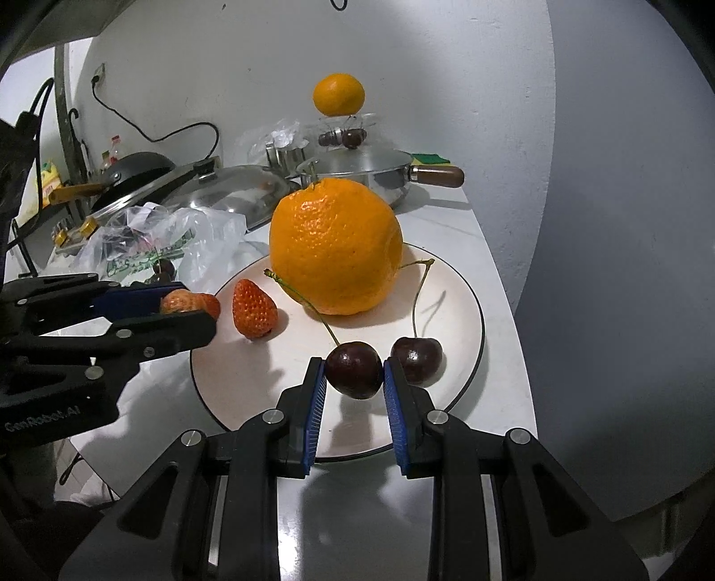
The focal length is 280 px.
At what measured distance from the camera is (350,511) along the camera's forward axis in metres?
0.103

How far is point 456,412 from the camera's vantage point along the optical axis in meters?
0.142

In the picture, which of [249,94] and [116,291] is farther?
[249,94]

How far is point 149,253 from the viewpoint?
32.7 cm

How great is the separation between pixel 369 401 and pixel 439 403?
0.041 meters

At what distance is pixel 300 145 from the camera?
51.8 centimetres

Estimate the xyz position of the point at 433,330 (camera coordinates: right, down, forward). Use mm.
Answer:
(54, 26, 179)

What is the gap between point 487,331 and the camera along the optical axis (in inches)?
7.33

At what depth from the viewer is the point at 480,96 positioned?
451 mm

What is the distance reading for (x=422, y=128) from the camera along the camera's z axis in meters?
0.537

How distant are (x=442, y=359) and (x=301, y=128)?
21.65 inches

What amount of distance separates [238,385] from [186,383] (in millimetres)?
57

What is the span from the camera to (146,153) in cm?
52.7

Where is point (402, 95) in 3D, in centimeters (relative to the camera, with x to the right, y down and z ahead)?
(11.0, -43.8, 49.6)

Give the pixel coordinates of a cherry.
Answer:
[353,369]

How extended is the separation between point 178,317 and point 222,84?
75.6cm

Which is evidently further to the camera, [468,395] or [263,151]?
[263,151]

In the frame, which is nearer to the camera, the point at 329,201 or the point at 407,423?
the point at 407,423
